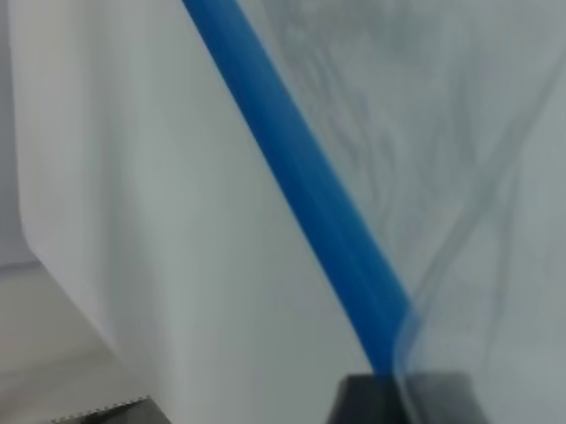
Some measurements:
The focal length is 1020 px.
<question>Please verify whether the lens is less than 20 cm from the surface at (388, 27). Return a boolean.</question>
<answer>False</answer>
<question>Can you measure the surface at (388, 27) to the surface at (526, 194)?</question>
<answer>Approximately 0.099 m</answer>
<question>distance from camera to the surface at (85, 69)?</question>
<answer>Approximately 0.703 m</answer>
